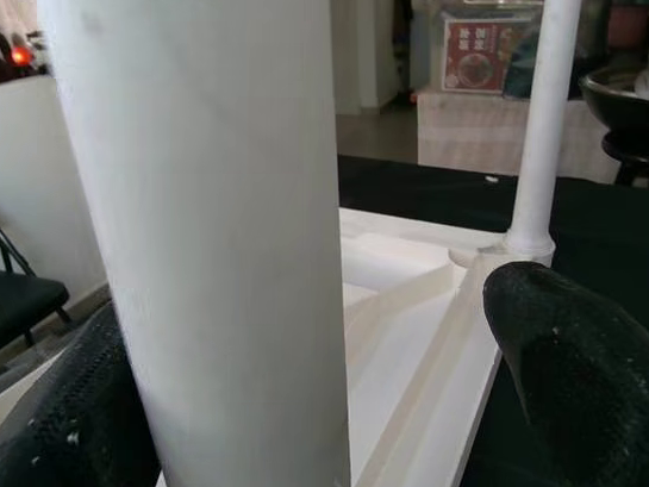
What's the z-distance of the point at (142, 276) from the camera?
0.059 metres
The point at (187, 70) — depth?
0.056 metres
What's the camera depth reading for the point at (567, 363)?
0.073 metres
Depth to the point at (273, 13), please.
0.058 metres
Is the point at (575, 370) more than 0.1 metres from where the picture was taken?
No
